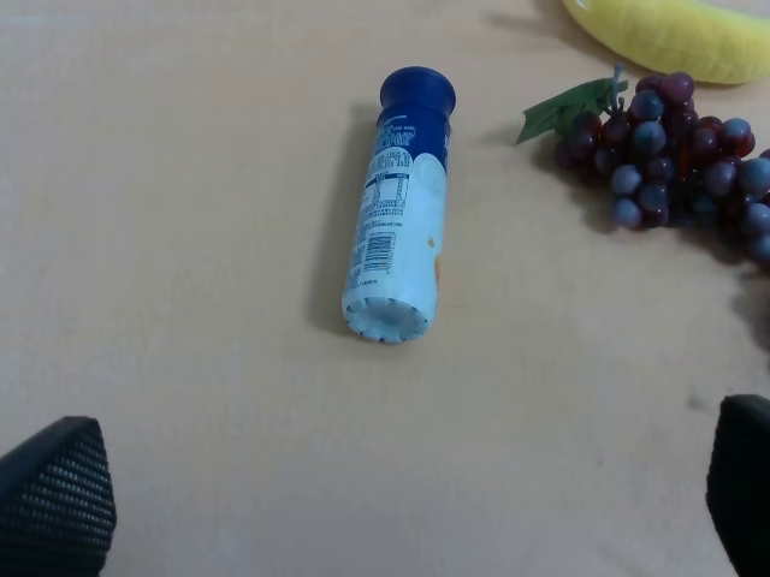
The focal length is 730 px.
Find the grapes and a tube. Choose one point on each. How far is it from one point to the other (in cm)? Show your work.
Grapes: pixel (674, 149), depth ≈ 43.1 cm
Tube: pixel (397, 230), depth ≈ 38.6 cm
Gap in the image plane ≈ 16.9 cm
Depth gap = 43.1 - 38.6 = 4.5 cm
Distance = √(gap in the image plane² + depth gap²) = √(16.9² + 4.5²) = 17.5 cm
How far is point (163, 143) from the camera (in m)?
0.475
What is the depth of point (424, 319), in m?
0.377
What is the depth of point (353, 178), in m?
0.468
